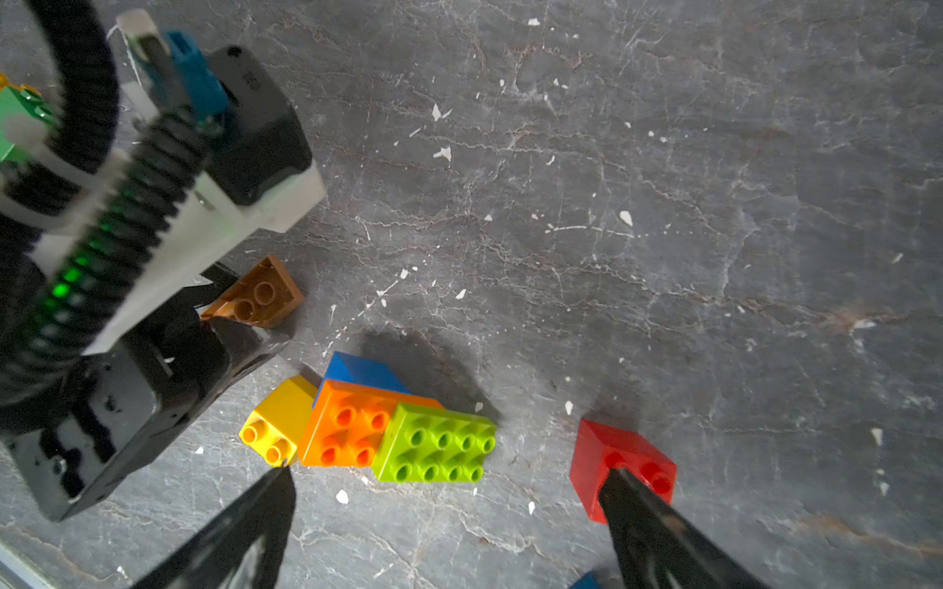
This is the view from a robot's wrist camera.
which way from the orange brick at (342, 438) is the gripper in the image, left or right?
right
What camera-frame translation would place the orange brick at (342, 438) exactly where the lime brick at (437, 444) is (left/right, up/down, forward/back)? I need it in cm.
right: 4.0; down: 0.8; forward: 1.3
